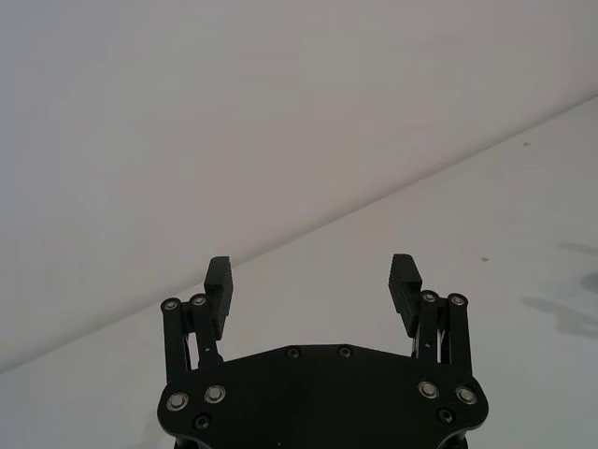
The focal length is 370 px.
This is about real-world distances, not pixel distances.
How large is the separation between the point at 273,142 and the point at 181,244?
13.5 centimetres

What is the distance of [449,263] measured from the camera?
12.95 inches

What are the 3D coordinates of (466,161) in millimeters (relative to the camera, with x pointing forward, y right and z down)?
(501, 231, -88)

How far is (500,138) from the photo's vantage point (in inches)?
20.84

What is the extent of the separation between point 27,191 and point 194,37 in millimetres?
177

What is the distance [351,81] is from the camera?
0.373 m

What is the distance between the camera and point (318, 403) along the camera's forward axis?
93mm

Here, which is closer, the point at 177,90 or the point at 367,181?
the point at 177,90

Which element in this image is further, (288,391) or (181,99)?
(181,99)

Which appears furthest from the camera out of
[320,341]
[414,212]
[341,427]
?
[414,212]

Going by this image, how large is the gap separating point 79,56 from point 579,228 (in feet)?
1.495

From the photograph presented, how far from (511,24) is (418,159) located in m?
0.189

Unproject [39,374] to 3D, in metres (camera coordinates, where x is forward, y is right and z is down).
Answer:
(0.284, -0.202, 0.116)

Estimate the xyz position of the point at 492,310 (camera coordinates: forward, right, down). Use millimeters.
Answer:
(278, 148, 64)

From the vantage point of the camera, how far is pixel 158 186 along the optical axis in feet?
1.080

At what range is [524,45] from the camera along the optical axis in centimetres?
46.1

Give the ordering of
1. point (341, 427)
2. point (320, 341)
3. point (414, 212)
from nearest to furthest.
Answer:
point (341, 427) < point (320, 341) < point (414, 212)

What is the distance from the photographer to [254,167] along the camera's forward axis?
1.198ft

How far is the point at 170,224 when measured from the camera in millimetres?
349

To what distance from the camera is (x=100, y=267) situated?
33.4cm

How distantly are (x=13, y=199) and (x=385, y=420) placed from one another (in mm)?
317

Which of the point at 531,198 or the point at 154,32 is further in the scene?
the point at 531,198

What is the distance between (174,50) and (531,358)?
33.9 cm
